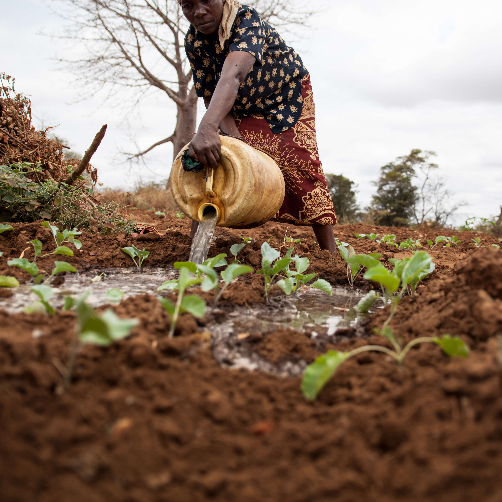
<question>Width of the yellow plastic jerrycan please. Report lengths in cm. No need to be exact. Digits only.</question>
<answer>26</answer>
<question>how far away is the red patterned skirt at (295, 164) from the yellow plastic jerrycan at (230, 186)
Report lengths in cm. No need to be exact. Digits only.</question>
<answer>40</answer>
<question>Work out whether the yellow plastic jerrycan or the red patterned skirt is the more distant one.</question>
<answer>red patterned skirt</answer>
